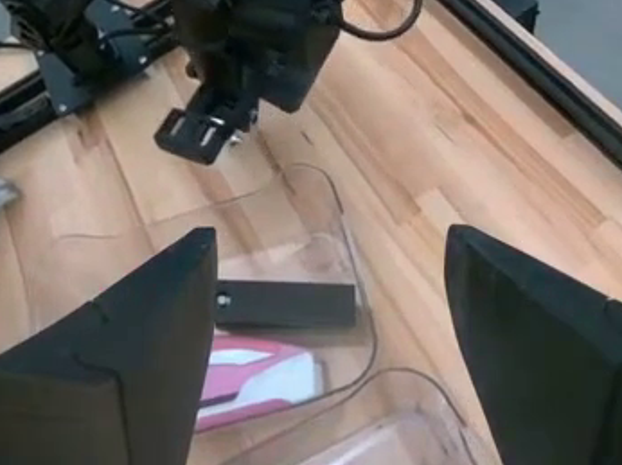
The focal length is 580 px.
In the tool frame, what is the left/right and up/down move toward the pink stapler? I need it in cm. Correction is 2.4cm left and 26.2cm down.
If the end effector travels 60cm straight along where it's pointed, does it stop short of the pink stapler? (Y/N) N
